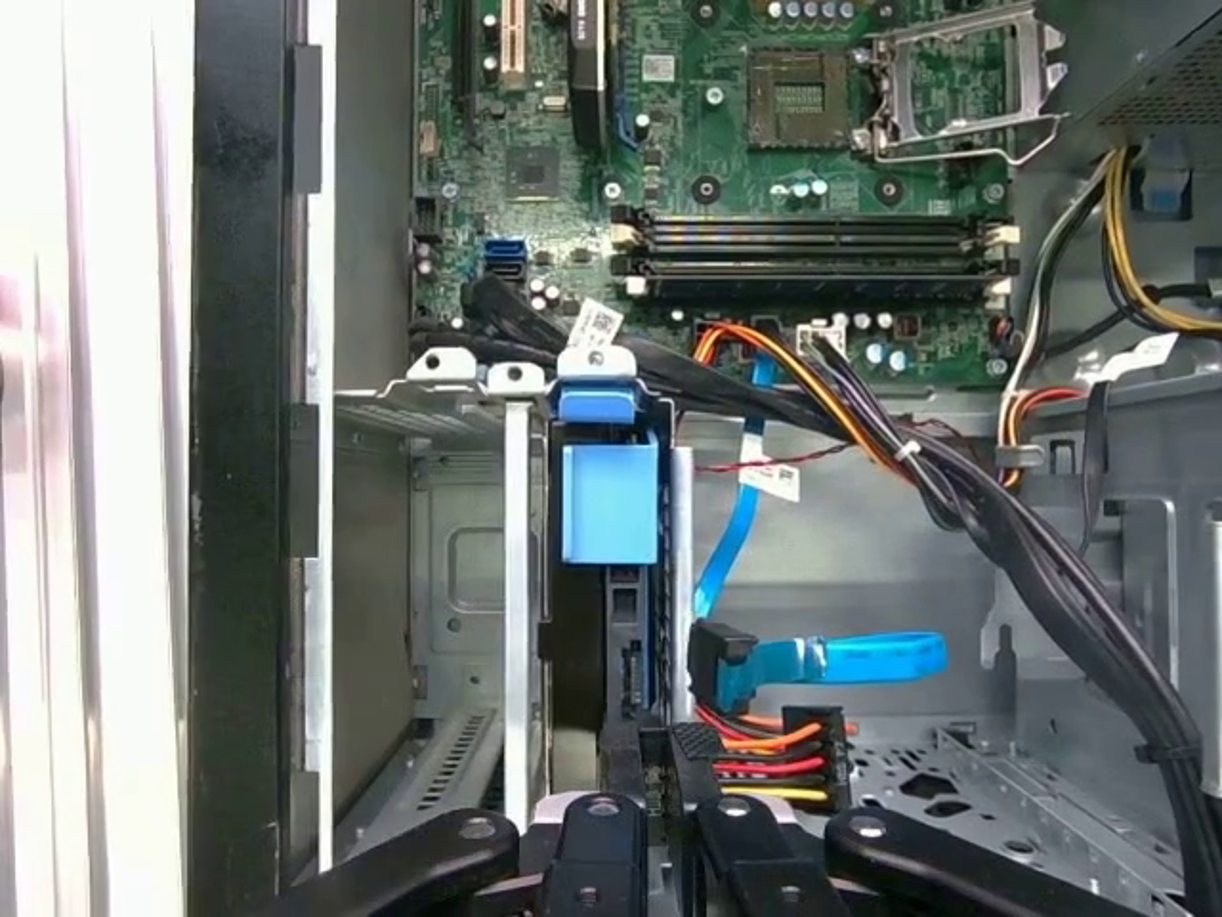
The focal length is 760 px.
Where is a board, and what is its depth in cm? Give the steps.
Pixel: (694, 56)
Opposite edges: (416, 185), (1006, 196)
Size in pixels = √((1006 − 416)² + (196 − 185)²) = 590 px
True size ≈ 24.2 cm
Distance = focal length × true size ÷ size in pixels = 760 × 24.2 ÷ 590 = 31.2 cm
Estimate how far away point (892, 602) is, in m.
0.324
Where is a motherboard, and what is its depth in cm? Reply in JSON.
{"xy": [646, 157], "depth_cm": 30.9}
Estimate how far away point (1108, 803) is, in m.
0.255
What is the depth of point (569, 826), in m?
0.109
